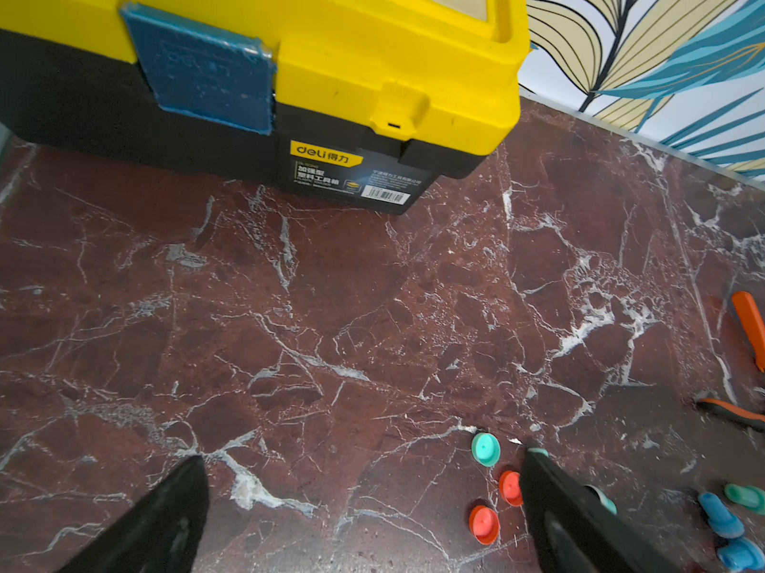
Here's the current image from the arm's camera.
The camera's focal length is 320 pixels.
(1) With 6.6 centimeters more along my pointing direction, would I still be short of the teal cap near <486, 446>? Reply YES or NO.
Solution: YES
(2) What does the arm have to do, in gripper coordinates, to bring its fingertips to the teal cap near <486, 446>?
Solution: Right: 0.114 meters, down: 0.178 meters, forward: 0.145 meters
